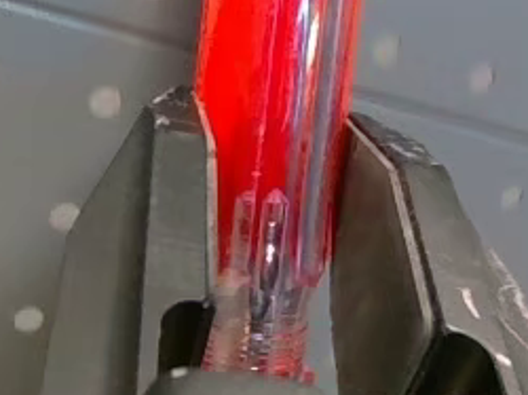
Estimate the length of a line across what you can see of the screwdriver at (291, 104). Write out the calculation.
Physical size ≈ 2.1 cm
Opposite edges: (196, 93), (347, 111)
Size in the image = √((347 − 196)² + (111 − 93)²) = 152 px
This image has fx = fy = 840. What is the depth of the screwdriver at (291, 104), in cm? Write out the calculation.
Distance from the camera = focal length × physical size / size in the image = 840 × 2.1 / 152 = 11.6 cm
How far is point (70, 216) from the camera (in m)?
0.150
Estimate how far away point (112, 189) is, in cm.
9.8
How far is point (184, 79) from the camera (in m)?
0.146
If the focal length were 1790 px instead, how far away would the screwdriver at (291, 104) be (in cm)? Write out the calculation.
Distance from the camera = focal length × physical size / size in the image = 1790 × 2.1 / 152 = 24.7 cm
